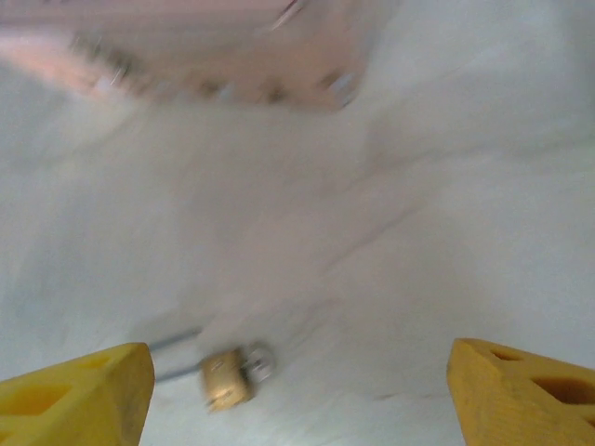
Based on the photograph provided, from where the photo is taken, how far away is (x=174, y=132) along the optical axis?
0.837 ft

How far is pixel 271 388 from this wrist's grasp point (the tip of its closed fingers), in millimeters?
130

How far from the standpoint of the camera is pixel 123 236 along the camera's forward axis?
10.24 inches

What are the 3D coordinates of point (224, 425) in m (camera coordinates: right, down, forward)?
(-0.041, 0.119, 0.215)

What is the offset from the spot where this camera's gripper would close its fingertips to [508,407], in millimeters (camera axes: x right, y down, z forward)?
(39, 0, -24)

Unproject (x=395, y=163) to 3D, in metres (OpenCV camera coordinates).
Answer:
(0.056, -0.033, 0.199)

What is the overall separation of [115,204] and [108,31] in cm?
13.1

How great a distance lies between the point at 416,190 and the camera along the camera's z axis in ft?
0.636

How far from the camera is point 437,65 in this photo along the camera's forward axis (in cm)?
19.8

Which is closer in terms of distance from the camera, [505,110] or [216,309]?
[505,110]

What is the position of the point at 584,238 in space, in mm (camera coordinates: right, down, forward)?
(133, 6, 165)

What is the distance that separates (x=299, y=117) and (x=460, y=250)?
4.68 inches

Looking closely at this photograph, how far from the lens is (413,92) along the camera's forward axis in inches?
7.91

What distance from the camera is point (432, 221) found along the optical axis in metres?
0.189

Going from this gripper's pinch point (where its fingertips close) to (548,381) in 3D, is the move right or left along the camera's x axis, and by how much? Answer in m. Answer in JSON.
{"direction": "right", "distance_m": 0.048}

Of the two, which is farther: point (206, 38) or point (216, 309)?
point (216, 309)

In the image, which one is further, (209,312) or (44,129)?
(44,129)

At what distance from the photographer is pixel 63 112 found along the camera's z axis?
298 millimetres

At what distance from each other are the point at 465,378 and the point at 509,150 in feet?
0.453

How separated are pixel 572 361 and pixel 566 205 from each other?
71 millimetres

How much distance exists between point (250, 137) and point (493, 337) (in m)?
0.175

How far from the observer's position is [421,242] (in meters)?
0.190

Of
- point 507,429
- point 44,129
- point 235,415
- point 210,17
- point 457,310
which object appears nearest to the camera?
point 507,429

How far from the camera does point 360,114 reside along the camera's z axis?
0.210 metres

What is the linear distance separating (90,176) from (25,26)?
11.2cm

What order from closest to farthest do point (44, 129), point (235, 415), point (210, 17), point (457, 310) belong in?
1. point (210, 17)
2. point (457, 310)
3. point (235, 415)
4. point (44, 129)

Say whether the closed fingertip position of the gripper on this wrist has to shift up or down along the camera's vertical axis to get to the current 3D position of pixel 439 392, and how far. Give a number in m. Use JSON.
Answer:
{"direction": "down", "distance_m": 0.048}
